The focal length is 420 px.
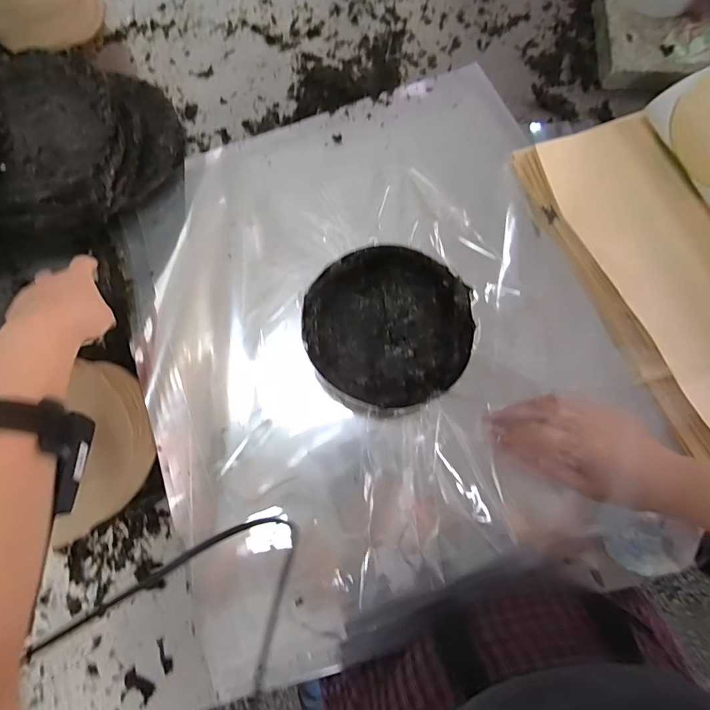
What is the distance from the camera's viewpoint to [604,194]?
49.6 centimetres

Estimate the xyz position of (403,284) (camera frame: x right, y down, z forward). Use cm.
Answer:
(5.2, -8.1, 47.3)

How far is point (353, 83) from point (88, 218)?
1.242 feet

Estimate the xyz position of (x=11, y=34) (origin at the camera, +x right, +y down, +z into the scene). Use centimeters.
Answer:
(-47.1, -43.9, 51.4)

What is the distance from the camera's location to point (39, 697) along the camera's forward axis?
16.22 inches

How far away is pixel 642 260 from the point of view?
49.4 cm

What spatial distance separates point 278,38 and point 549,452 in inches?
24.99

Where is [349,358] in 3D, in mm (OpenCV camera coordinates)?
(-9, 1, 455)

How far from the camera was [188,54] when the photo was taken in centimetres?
55.8

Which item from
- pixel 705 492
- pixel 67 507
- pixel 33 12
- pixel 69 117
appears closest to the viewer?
pixel 67 507

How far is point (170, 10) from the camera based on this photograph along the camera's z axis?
56.9cm

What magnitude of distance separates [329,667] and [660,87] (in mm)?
738

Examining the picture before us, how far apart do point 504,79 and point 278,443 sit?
1.830 ft

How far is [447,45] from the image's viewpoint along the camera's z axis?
56.7 cm

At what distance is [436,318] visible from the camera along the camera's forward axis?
465 millimetres

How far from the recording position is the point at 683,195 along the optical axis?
20.43 inches

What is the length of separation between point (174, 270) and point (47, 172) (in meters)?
0.165

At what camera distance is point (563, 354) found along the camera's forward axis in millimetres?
528

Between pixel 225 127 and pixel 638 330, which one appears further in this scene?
pixel 225 127

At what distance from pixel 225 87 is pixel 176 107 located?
7.4 cm

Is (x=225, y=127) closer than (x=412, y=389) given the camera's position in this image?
No

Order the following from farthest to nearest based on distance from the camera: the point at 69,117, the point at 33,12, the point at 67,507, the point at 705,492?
1. the point at 33,12
2. the point at 69,117
3. the point at 705,492
4. the point at 67,507
